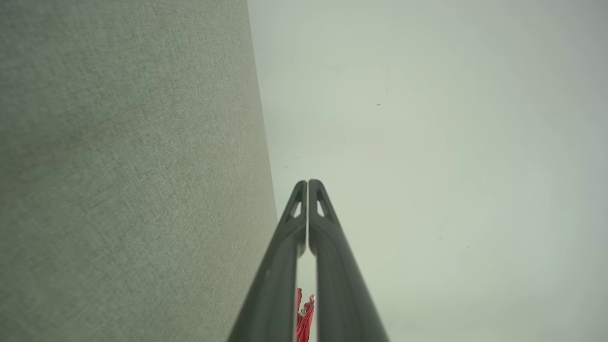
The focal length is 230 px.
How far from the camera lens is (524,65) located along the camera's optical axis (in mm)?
365

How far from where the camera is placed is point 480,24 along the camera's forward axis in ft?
1.161

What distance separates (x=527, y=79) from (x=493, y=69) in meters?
0.061

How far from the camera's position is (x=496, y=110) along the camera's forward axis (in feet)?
1.303

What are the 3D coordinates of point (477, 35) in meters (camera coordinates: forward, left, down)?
(0.358, -0.277, -0.231)

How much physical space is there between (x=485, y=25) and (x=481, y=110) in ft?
0.445

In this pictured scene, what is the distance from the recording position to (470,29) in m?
0.356

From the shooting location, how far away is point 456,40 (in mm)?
364

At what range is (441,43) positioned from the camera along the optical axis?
1.218 ft

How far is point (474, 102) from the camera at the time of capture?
399 mm

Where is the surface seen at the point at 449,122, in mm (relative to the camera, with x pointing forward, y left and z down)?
(421, -265, -105)

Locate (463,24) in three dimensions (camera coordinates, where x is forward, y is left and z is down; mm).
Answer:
(357, -253, -248)

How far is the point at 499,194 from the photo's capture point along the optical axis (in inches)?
18.11

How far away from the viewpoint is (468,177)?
0.456 m
